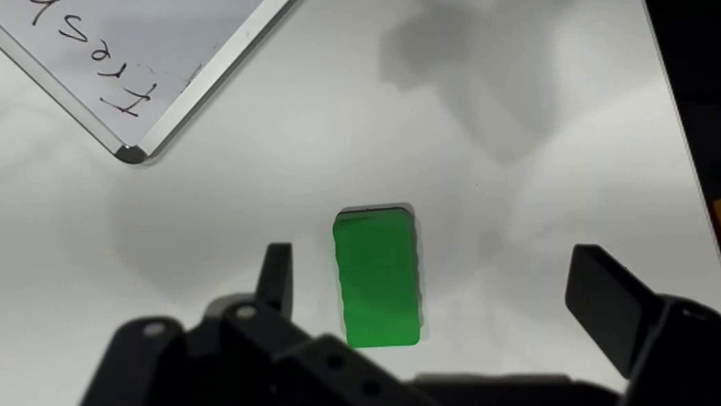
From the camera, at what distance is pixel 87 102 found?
1.161 feet

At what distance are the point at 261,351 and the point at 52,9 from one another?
0.346 metres

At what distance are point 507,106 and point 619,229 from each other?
11.9 centimetres

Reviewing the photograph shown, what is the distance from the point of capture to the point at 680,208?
0.360 metres

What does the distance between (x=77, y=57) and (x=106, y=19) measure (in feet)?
0.112

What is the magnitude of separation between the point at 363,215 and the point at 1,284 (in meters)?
0.303

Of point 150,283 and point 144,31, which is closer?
point 144,31

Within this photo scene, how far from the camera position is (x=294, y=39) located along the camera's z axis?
342mm

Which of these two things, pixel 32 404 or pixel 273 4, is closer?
pixel 273 4

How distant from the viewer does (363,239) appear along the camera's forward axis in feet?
1.194

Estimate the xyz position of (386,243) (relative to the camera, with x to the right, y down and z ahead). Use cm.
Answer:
(1.8, 2.9, 36.5)

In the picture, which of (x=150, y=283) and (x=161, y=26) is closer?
(x=161, y=26)

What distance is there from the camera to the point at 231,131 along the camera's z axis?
1.187ft

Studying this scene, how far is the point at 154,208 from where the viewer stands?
1.248 feet

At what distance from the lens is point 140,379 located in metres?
0.090

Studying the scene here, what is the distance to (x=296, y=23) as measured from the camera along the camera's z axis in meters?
0.339

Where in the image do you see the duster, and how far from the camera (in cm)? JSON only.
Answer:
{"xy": [378, 277], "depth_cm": 37.2}

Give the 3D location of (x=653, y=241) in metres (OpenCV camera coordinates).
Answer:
(0.202, 0.027, 0.368)
